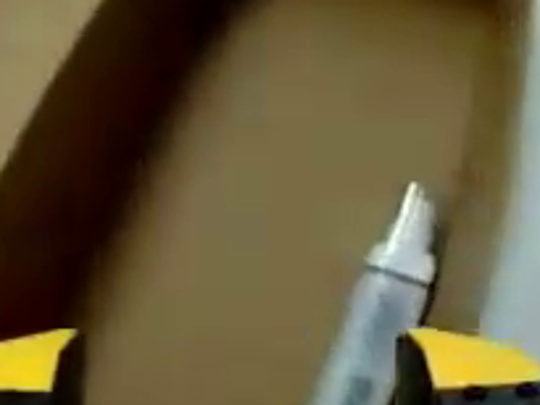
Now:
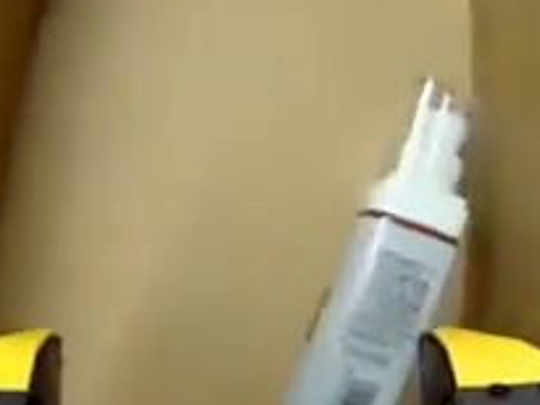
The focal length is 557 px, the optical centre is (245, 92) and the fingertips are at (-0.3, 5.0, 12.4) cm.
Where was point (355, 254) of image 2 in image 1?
[359, 294]
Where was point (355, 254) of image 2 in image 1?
[359, 294]
